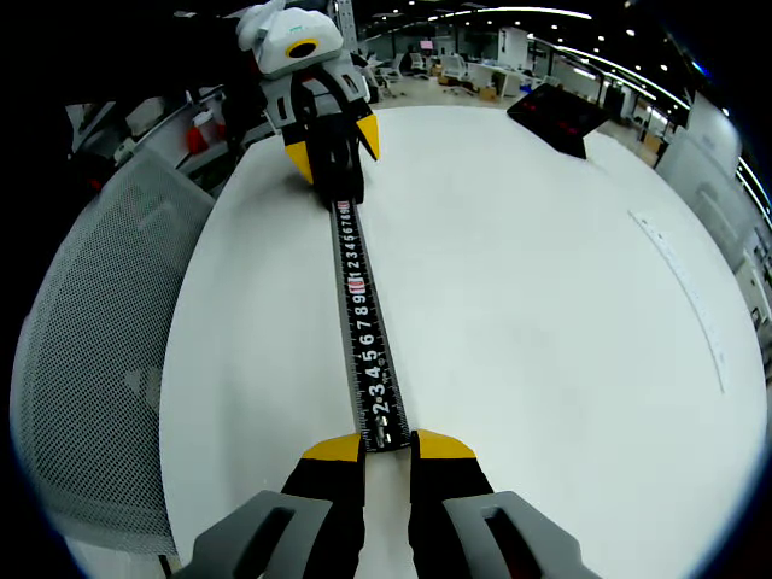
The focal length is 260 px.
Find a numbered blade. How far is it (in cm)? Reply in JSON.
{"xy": [384, 428], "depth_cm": 11.7}
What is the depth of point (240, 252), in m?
0.21
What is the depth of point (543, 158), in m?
0.28
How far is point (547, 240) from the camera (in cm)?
19.2
